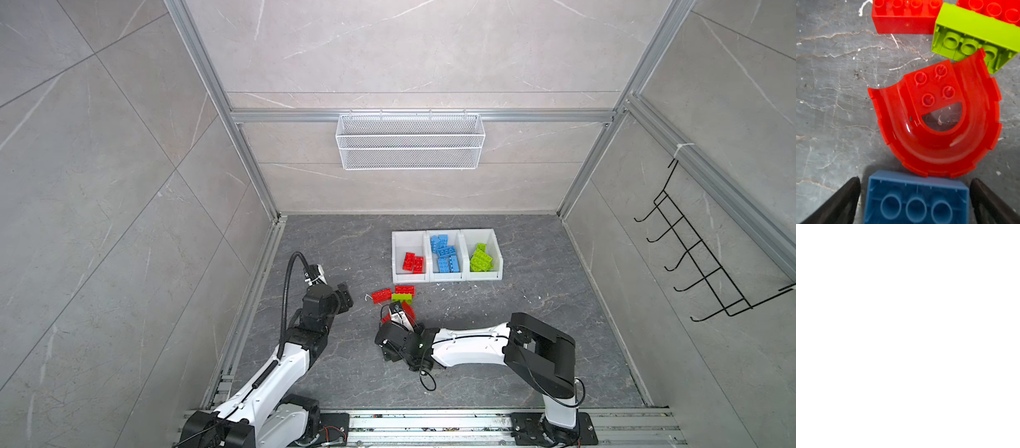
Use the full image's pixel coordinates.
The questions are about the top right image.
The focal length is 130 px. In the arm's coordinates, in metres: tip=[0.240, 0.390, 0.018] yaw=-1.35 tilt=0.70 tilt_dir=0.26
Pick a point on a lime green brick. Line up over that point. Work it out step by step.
Lime green brick: at (977, 29)
Where the gripper would land: (914, 183)
Error right in the picture ≈ 0.047 m
Error up in the picture ≈ 0.105 m
Picture right, in the arm's axes = (cos(yaw), sin(yaw)) = (cos(-1.35), sin(-1.35)) = (0.219, -0.976)
Picture up, in the arm's axes = (-sin(yaw), cos(yaw)) = (0.976, 0.219)
Move = error right × picture right + error up × picture up = 0.047 × (0.219, -0.976) + 0.105 × (0.976, 0.219) = (0.113, -0.023) m
Goal = tip + move = (0.240, 0.390) + (0.113, -0.023) = (0.353, 0.367) m
Distance to move = √(0.113² + (-0.023)²) = 0.115 m
Lined up before the move (within 0.02 m)? 0.115 ≥ 0.02, so no
